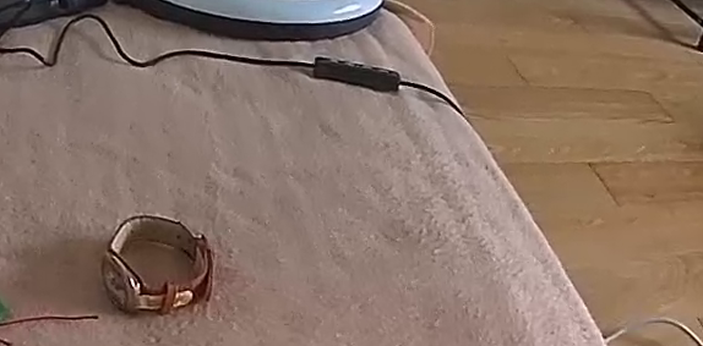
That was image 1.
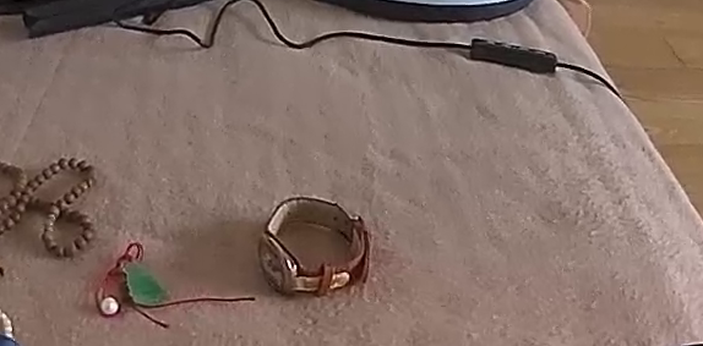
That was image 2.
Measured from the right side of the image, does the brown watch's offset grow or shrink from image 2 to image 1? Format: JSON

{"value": "grow"}

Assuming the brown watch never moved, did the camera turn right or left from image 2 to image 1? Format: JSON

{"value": "right"}

